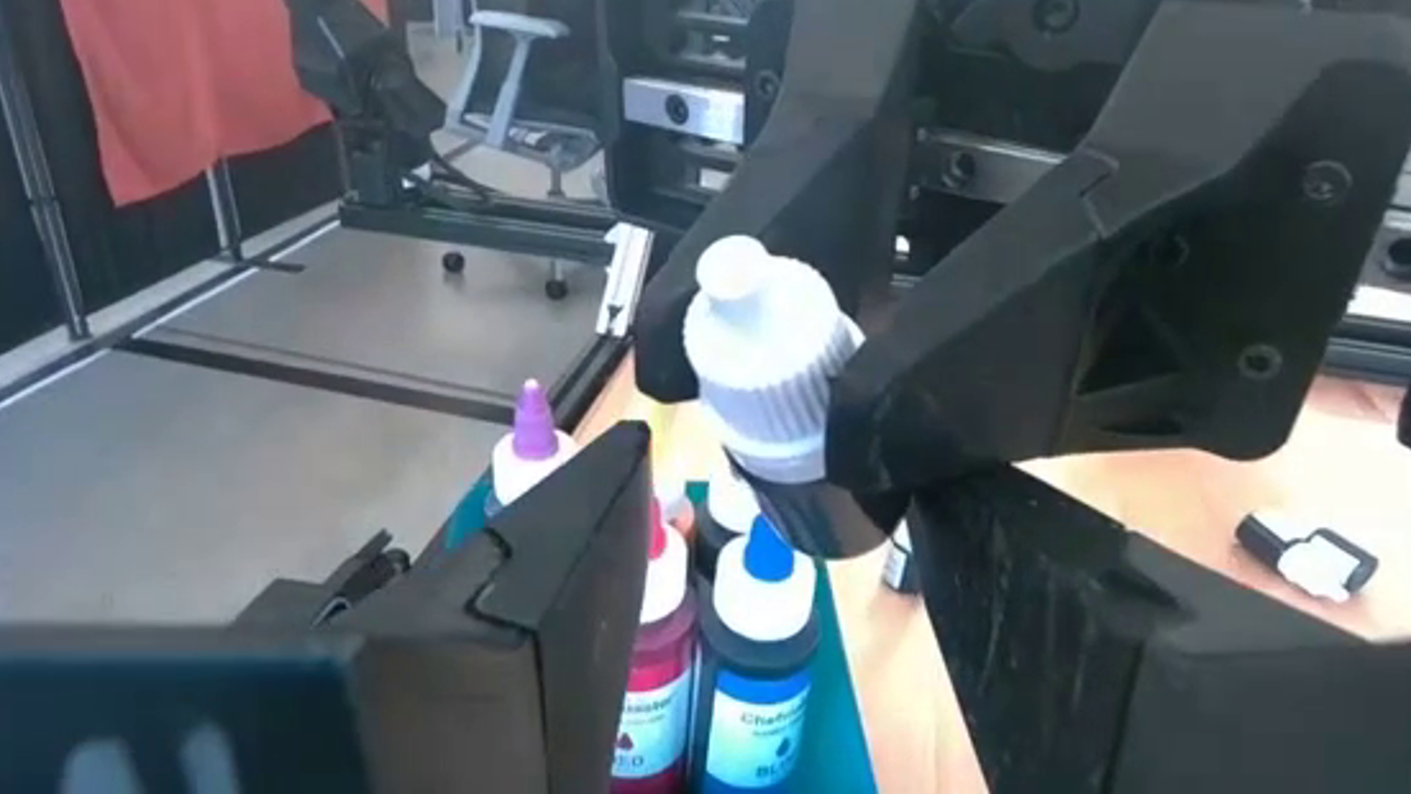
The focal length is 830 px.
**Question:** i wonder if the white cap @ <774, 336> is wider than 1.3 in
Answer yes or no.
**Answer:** No.

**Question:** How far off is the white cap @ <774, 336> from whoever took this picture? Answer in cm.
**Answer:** Roughly 8.7 cm.

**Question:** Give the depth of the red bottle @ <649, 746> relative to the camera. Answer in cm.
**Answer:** Roughly 24.2 cm.

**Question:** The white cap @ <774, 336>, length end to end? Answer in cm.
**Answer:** Roughly 2.4 cm.

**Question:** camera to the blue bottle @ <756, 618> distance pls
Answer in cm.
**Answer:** Roughly 22.2 cm.

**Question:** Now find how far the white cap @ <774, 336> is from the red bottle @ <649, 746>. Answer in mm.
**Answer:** Roughly 199 mm.

